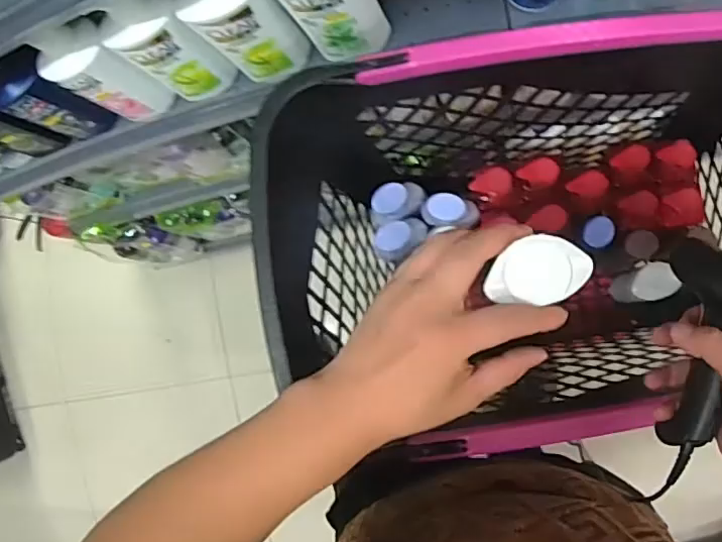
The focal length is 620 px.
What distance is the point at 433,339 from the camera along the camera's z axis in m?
0.37

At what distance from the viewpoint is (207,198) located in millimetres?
1140

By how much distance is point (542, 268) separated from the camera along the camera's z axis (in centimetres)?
37.8

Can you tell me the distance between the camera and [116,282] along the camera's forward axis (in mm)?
1768

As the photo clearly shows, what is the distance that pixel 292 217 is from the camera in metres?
0.63

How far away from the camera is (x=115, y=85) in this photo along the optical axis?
638 mm

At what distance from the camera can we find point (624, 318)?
2.911 ft

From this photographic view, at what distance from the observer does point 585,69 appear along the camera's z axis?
60.9cm

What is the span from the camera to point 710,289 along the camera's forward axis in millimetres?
396
